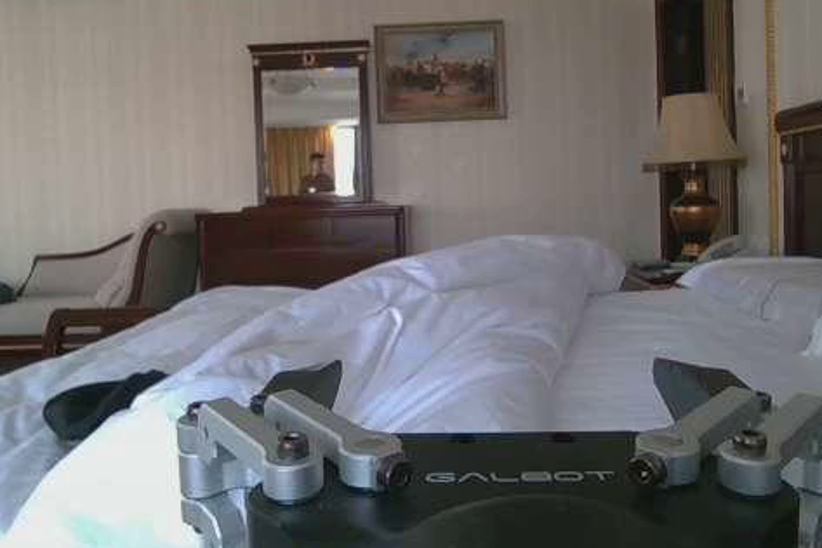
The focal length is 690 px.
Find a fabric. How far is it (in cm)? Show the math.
Pixel: (73, 411)
Edges: (52, 428), (136, 372)
Size in pixels = √((136 − 52)² + (428 − 372)²) = 101 px
Physical size ≈ 12.5 cm
Distance = focal length × physical size / size in pixels = 690 × 12.5 / 101 = 85.4 cm
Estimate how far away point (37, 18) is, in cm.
418.8
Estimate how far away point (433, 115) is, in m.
4.224
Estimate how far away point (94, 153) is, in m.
4.220
